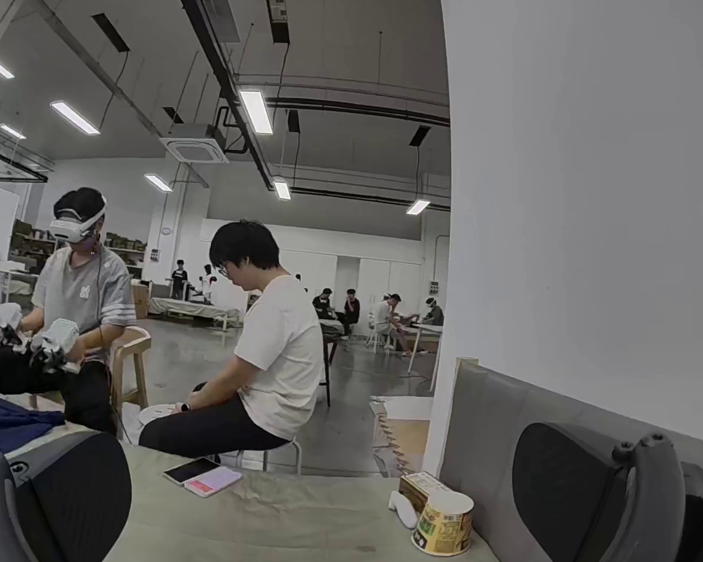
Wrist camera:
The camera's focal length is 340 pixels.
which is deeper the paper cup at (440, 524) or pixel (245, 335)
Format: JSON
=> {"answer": "pixel (245, 335)"}
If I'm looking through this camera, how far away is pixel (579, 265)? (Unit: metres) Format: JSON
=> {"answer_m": 0.61}
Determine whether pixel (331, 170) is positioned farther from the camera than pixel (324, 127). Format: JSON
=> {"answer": true}
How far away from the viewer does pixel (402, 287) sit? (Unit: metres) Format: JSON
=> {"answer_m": 8.91}
